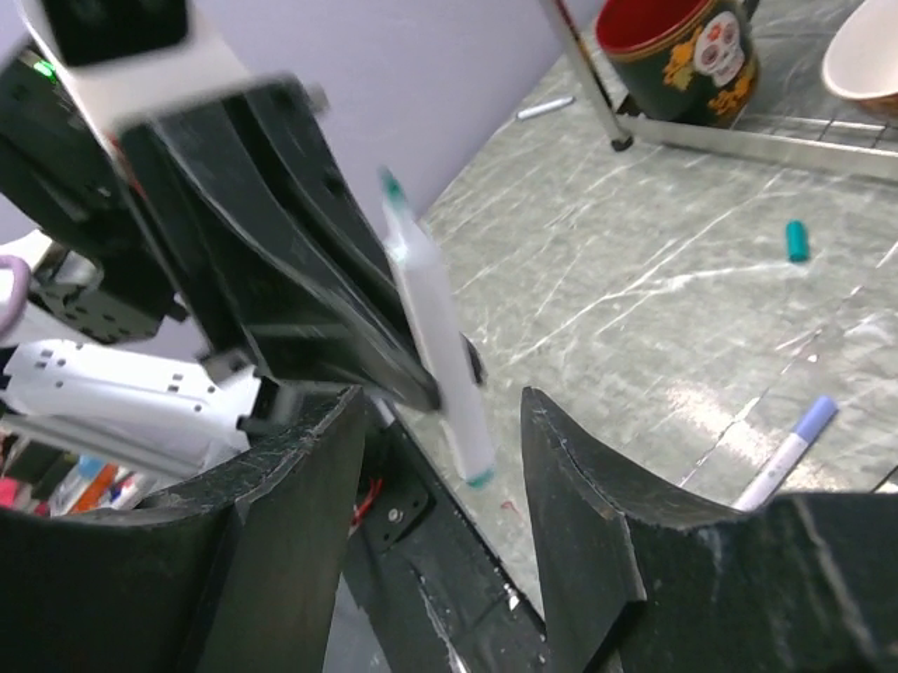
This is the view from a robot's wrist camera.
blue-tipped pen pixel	[789, 452]
